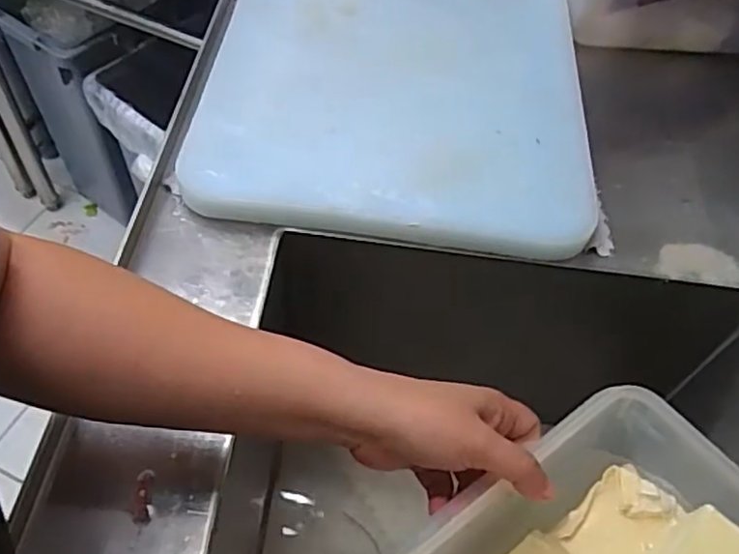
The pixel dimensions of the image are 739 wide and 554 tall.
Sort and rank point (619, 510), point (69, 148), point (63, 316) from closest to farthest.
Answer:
point (63, 316) < point (619, 510) < point (69, 148)

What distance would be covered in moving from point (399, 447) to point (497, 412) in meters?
0.061

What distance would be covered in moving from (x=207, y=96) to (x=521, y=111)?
28.3 centimetres

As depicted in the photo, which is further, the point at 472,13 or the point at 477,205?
the point at 472,13

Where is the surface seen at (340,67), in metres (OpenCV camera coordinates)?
(-0.026, -0.195, 0.599)

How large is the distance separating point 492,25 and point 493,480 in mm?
471

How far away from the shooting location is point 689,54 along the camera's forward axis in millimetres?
720

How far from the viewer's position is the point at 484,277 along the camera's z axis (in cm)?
59.9

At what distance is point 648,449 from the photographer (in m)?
0.415

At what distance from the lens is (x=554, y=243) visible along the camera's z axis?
51.1 centimetres

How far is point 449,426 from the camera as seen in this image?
33.1 cm

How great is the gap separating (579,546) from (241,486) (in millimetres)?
386

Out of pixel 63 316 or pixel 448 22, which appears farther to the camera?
pixel 448 22

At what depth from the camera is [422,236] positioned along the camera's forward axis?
0.520 m

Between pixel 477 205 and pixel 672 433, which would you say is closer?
pixel 672 433

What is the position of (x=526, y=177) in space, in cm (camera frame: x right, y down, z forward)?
(13.2, -8.5, 54.7)

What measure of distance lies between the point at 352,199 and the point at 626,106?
1.279ft

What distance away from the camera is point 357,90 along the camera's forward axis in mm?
581

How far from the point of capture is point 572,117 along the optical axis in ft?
1.972

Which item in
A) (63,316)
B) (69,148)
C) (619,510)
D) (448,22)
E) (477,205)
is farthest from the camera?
(69,148)

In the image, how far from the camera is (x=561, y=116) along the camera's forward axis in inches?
23.50

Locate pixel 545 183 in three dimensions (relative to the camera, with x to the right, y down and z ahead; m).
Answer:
(0.148, -0.080, 0.546)

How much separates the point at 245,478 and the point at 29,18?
3.436 ft
